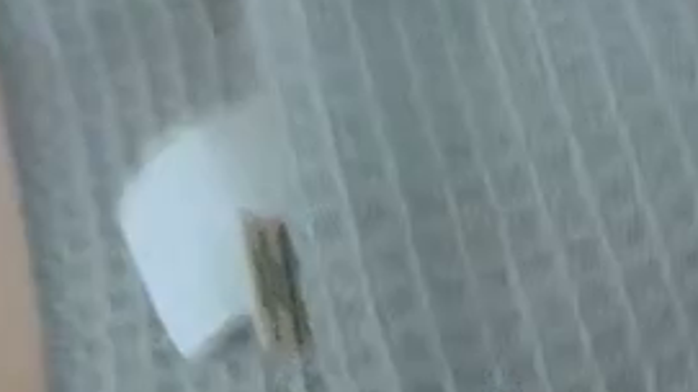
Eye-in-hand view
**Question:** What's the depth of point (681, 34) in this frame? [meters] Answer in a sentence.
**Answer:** Point (681, 34) lies at roughly 0.139 m from the camera.

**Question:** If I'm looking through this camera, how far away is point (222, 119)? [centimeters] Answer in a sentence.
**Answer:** The estimated depth of point (222, 119) from the camera is 17.0 cm.

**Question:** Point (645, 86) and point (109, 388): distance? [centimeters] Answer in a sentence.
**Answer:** The distance separating point (645, 86) and point (109, 388) is roughly 11.0 cm.

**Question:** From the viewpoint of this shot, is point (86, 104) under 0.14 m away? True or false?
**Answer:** false

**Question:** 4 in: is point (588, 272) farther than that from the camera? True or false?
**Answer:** true

